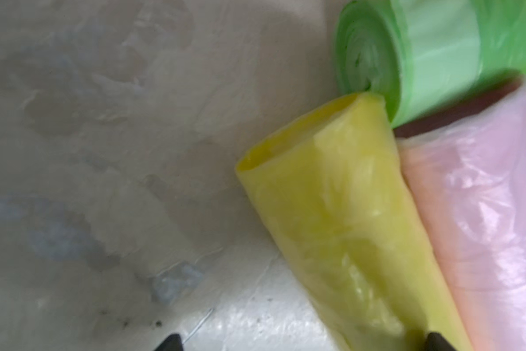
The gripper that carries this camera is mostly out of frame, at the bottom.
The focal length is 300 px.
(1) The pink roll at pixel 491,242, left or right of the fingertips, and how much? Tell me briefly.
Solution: About 61 mm right, I think.
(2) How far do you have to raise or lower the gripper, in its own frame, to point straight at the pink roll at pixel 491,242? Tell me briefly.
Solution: Shift 27 mm up to line up.
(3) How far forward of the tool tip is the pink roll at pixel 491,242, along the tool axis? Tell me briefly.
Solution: Around 15 mm to go.
